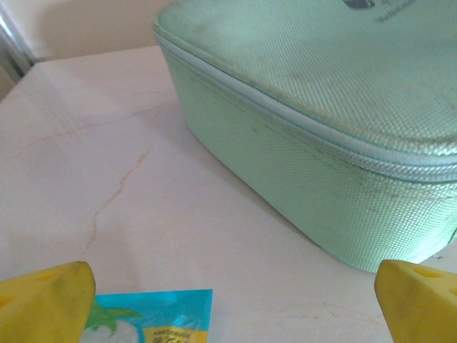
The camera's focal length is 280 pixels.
After releasing the mint-green zipped pouch near (321, 107), which way in the camera image should the wrist move to get to the blue snack packet near (153, 317), left or right?
Options: left | right
left
If a bug swapped left and right in a detector, which object would it wrongly call the left one, the mint-green zipped pouch near (321, 107) or the blue snack packet near (153, 317)?
Options: the mint-green zipped pouch | the blue snack packet
the mint-green zipped pouch
